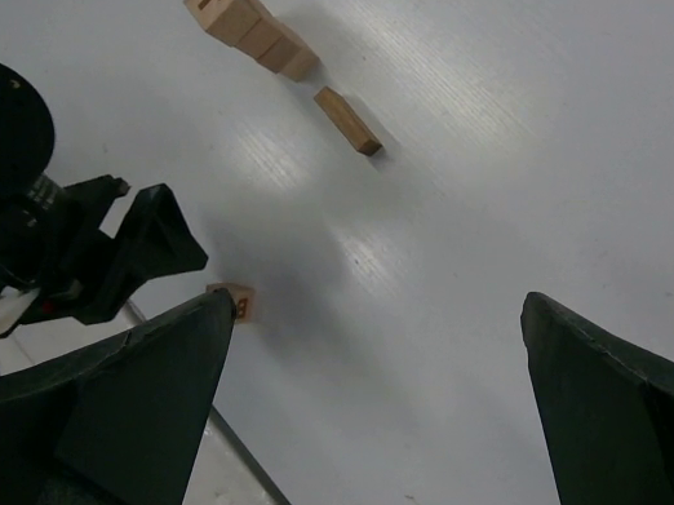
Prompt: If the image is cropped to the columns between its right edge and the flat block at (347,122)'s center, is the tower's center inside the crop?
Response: no

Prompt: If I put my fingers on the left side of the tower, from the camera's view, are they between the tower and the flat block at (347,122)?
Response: no

